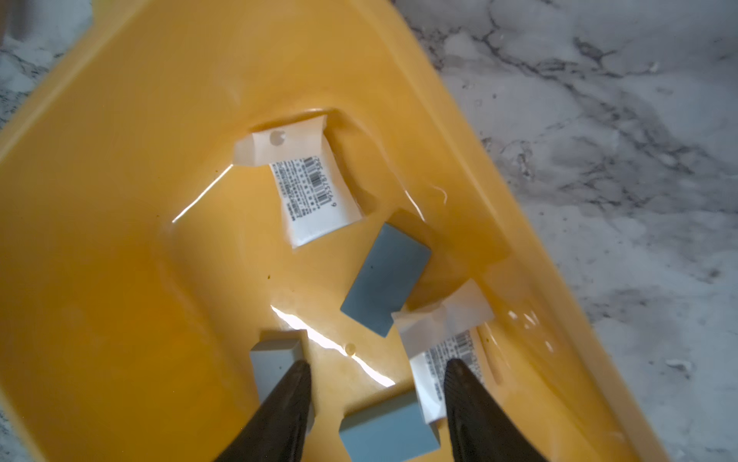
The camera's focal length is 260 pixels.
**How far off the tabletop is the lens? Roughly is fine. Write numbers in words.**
Thirteen centimetres.

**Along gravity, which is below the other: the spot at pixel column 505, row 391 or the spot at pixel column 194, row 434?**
The spot at pixel column 505, row 391.

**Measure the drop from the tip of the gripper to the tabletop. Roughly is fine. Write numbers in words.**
Four centimetres.

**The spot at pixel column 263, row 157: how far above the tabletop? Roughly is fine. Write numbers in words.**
Two centimetres.

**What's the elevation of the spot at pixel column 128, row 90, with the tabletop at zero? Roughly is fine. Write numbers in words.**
Six centimetres.

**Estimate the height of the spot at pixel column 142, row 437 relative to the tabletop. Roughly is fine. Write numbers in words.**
Four centimetres.

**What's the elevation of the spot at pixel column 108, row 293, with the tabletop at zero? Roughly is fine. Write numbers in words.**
Three centimetres.

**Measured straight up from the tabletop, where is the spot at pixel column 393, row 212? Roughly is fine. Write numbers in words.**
Zero centimetres.

